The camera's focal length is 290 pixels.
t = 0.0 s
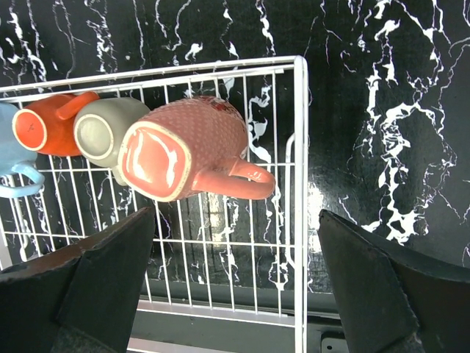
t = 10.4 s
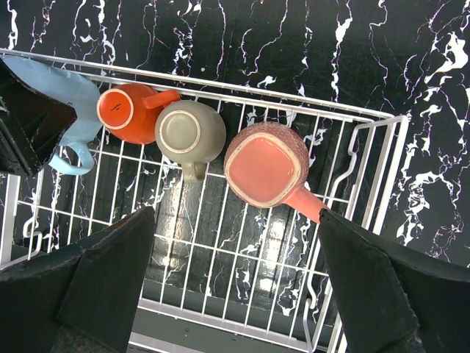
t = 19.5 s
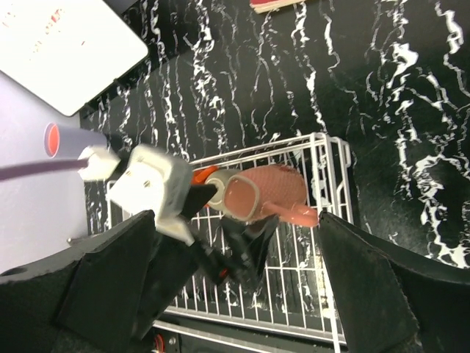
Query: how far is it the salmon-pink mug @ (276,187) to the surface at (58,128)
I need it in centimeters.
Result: I'd say 57.9 centimeters.
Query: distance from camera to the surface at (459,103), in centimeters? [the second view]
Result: That's 31.8 centimeters.
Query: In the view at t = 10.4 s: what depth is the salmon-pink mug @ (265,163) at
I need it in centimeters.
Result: Depth: 20.6 centimeters.
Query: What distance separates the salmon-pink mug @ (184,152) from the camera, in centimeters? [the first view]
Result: Somewhere near 17.6 centimeters.
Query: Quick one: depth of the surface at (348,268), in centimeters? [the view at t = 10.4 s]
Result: 10.9 centimeters.
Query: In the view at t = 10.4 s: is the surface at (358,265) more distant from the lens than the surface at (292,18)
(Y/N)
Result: N.
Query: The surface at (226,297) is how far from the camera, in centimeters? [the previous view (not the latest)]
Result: Depth: 37.7 centimeters.
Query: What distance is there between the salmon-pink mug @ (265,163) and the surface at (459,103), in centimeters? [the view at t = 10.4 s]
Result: About 26.4 centimeters.
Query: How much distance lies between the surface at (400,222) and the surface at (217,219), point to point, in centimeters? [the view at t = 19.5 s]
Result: Close to 30.9 centimeters.
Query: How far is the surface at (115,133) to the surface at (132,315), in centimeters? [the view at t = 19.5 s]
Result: Best guess: 70.8 centimeters.
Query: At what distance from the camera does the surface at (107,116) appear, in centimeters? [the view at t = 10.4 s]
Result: 27.2 centimeters, roughly.
